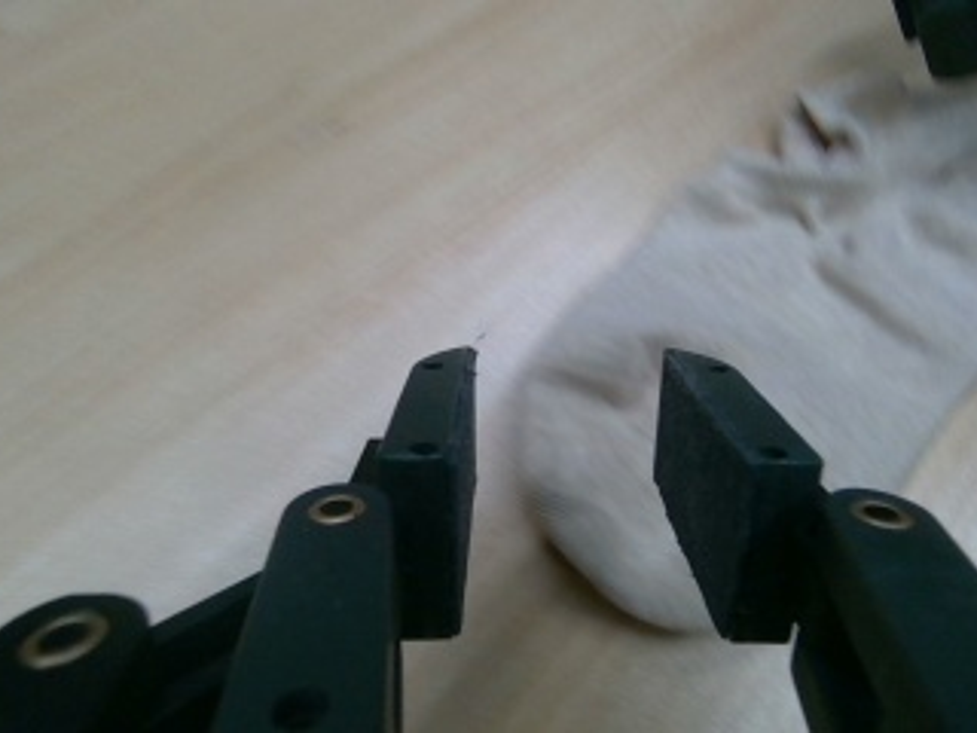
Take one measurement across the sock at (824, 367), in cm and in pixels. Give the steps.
True span ≈ 8.2 cm
Edge pixels: (665, 215), (917, 456)
Span in pixels = √((917 - 665)² + (456 - 215)²) = 349 px
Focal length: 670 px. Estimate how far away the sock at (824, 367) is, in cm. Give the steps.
Distance from the camera = focal length · true span / span in pixels = 670 · 8.2 / 349 = 15.7 cm
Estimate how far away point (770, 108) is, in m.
0.202
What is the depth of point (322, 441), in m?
0.144
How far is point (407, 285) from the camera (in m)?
0.166
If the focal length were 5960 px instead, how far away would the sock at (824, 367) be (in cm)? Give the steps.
Distance from the camera = focal length · true span / span in pixels = 5960 · 8.2 / 349 = 140.0 cm
